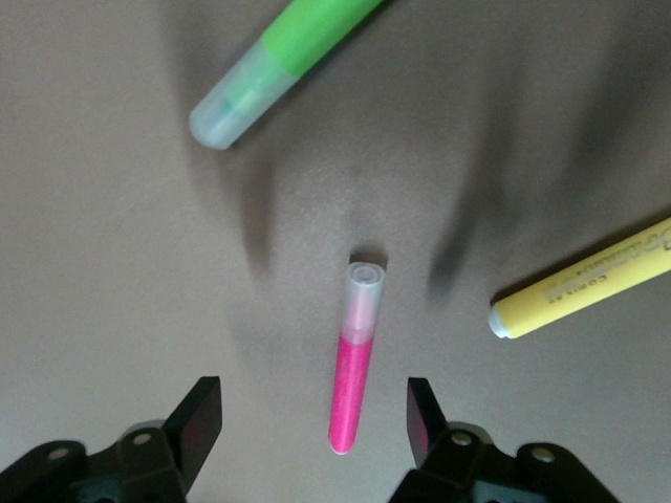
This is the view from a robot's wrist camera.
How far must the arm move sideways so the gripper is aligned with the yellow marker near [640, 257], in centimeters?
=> right: 11.4 cm
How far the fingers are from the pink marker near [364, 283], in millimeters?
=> around 56 mm
